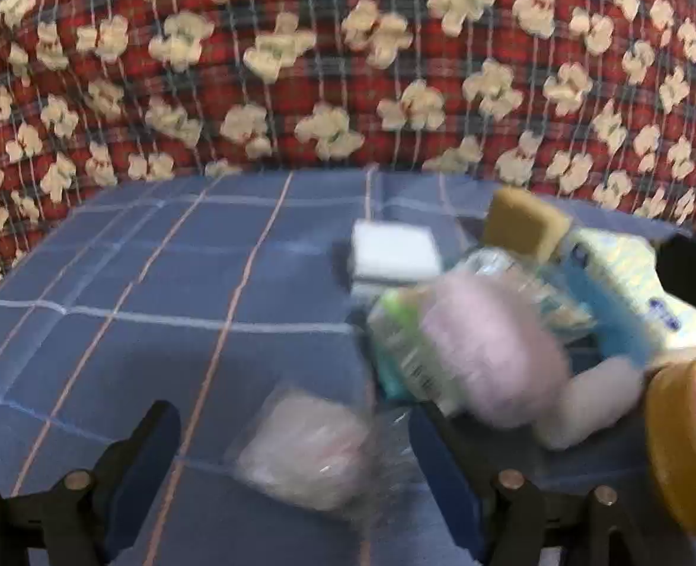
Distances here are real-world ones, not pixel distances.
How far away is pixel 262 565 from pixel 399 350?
0.116 m

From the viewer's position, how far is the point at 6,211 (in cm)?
41.9

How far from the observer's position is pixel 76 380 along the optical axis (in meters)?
0.170

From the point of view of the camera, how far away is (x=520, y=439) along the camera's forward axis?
0.163 metres

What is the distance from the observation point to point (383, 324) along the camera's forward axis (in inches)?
7.23

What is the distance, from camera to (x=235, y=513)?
0.127 metres

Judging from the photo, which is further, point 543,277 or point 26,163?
point 26,163

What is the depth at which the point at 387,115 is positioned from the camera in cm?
38.1

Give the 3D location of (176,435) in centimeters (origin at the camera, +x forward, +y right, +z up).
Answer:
(9.1, -5.0, -4.5)

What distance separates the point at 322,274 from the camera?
0.263 meters

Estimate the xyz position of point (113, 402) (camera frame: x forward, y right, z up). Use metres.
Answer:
(0.163, -0.129, -0.066)

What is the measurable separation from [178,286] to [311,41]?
0.933ft

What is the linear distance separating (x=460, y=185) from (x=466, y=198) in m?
0.034

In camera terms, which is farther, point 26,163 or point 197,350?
point 26,163

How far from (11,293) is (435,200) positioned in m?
0.443

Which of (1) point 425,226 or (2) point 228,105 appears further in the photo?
(2) point 228,105

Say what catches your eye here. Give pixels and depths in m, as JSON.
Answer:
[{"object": "tan sponge cube", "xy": [526, 223], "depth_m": 0.263}, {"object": "worktop", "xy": [96, 321], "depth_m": 0.211}, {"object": "white rectangular foam block", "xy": [396, 256], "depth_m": 0.232}]

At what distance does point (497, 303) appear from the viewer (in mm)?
150
